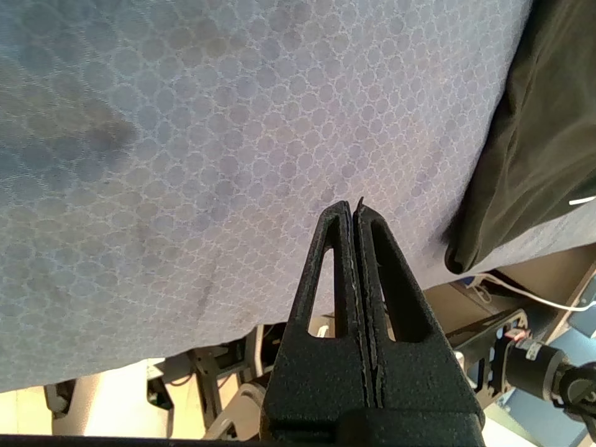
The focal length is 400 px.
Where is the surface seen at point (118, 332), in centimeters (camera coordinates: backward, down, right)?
(-16.5, 4.4, -7.2)

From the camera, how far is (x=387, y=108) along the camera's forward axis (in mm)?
178

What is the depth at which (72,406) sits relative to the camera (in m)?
0.61

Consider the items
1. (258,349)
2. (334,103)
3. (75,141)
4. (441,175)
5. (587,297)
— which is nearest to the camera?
(75,141)

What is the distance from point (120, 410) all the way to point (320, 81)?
0.68 m

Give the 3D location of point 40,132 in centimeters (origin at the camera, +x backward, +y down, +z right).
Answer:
(-10.8, -2.4, -6.8)

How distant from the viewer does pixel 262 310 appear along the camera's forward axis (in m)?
0.22

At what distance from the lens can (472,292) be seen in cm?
130.5

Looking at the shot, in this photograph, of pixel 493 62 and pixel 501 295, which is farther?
pixel 501 295

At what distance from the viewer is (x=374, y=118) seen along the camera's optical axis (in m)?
0.18

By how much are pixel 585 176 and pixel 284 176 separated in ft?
0.97

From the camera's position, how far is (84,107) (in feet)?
0.36

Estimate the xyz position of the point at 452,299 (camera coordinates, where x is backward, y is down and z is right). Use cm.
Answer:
(-130.9, 25.2, 51.1)

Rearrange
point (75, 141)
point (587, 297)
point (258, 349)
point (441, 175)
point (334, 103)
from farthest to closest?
point (587, 297), point (258, 349), point (441, 175), point (334, 103), point (75, 141)

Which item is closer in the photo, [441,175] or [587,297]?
[441,175]

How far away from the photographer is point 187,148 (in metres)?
0.13

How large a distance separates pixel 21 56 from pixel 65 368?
0.13m

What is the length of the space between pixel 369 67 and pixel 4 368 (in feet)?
0.60

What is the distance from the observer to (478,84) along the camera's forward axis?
212mm

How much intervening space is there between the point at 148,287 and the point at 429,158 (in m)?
0.16

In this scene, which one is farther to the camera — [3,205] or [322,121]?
[322,121]

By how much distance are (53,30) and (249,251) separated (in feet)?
0.34

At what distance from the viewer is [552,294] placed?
1078 mm
